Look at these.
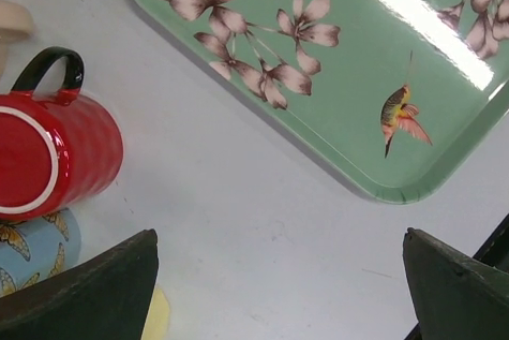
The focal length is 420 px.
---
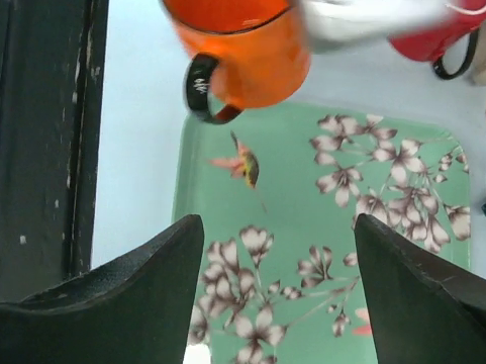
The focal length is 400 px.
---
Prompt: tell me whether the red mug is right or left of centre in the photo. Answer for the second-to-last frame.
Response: left

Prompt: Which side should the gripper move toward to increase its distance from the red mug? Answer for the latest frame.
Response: left

